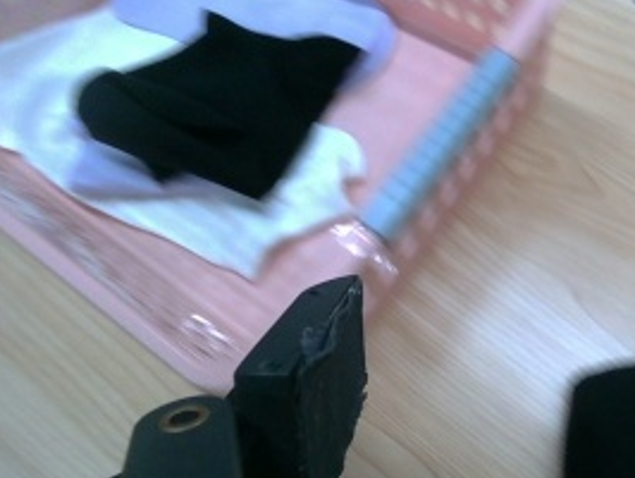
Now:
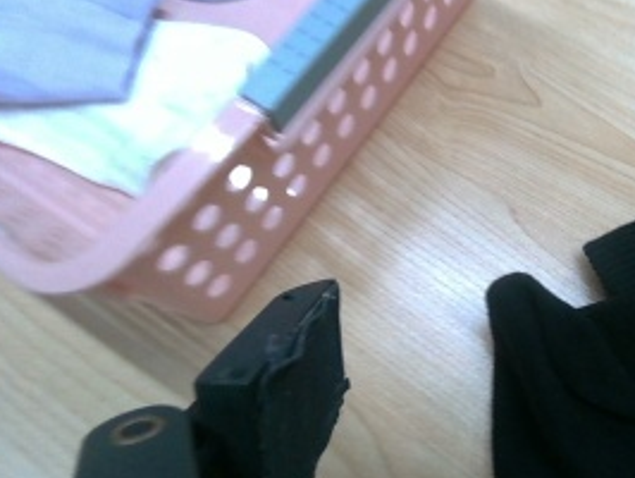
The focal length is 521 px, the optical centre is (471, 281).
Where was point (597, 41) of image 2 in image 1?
out of view
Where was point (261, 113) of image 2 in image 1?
[373, 235]
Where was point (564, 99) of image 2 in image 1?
[622, 188]
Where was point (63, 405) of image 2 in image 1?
hidden
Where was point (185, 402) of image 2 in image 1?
hidden
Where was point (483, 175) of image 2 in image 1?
[548, 259]
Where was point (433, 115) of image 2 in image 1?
[502, 203]
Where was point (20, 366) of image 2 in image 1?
hidden
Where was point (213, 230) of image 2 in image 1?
hidden
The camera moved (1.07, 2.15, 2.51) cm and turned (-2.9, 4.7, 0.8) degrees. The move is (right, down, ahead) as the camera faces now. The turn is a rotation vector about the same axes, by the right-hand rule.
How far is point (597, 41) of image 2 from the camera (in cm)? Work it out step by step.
Same point in image 1: out of view, so can't triangulate
Depth ≈ 23.6 cm
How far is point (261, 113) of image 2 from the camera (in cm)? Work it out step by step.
Same point in image 1: (373, 235)
Lens distortion: small
Corrected for the turn = (373, 235) rotated by (2.9, -4.7, -0.8) degrees = (326, 209)
Disparity in y = 209 - 113 = 96 px
Pixels from centre = 209 - 281 = -72 px
Depth = (focal length * move down - pixels from centre * move ahead) / disparity = (521 * 2.15 - (-72) * 2.51) / 96 = (1120.15 - (-180.72)) / 96 = 1300.87 / 96 = 13.6 cm
